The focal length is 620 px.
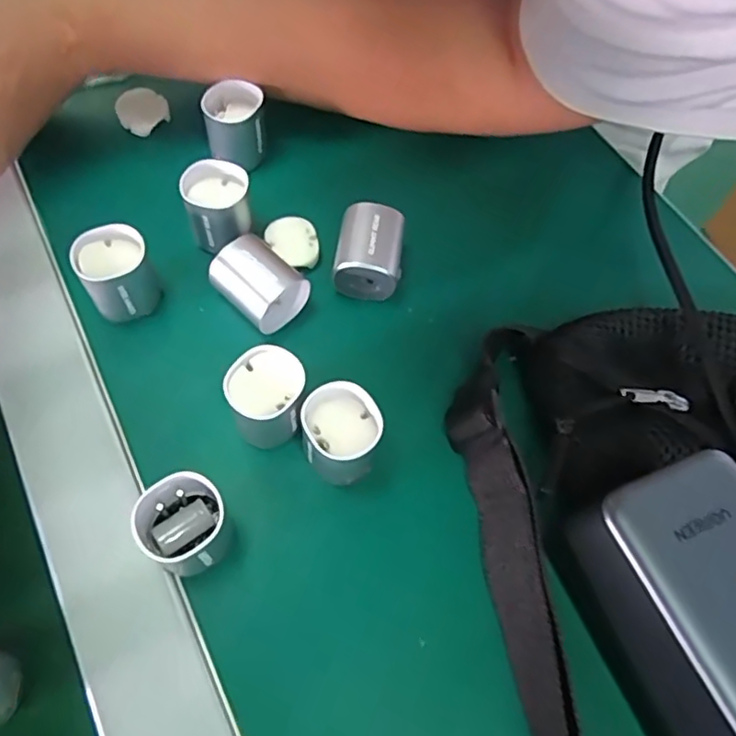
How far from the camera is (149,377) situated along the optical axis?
0.889 feet

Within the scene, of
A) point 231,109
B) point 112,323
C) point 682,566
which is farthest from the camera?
point 231,109

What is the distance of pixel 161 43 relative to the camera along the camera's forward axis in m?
0.272

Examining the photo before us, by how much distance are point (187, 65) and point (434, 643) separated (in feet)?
0.896

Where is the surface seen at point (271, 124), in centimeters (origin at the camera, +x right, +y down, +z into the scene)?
(-5.1, -12.9, 31.9)

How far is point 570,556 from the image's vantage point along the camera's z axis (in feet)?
0.760

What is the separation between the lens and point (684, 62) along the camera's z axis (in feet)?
0.759

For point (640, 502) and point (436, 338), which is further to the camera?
point (436, 338)

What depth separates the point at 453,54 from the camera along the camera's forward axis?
294 millimetres

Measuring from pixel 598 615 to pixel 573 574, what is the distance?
0.049 feet

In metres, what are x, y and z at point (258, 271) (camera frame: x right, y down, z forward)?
(-0.048, -0.042, 0.265)

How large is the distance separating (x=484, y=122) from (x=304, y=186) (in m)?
0.098

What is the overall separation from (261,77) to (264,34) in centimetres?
2.0

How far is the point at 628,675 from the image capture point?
0.731 feet

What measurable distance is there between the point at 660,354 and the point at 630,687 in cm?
13.3

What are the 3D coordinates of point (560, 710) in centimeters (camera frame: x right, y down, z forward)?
(6.1, 10.9, 20.3)

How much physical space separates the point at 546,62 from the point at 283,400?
0.606ft

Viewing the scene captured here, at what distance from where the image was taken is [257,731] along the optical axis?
8.42 inches

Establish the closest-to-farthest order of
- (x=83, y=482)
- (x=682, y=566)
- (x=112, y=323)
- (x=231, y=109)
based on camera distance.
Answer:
(x=682, y=566)
(x=83, y=482)
(x=112, y=323)
(x=231, y=109)

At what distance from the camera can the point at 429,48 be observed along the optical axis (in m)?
0.295

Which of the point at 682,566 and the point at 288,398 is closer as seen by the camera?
the point at 682,566

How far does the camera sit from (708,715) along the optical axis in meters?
0.187

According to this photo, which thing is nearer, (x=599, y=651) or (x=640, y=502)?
(x=640, y=502)
